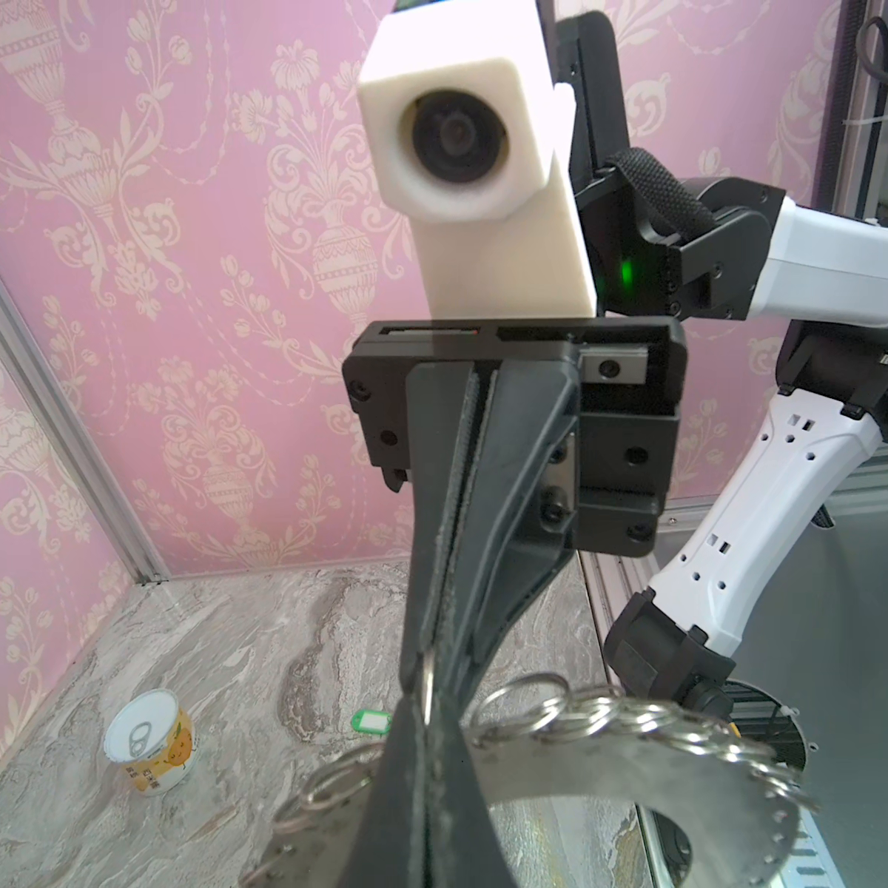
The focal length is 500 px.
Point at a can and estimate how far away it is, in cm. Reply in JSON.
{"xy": [149, 732], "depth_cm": 51.9}
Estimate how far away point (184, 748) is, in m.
0.534
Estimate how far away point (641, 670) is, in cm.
39.6
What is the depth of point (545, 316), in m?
0.153
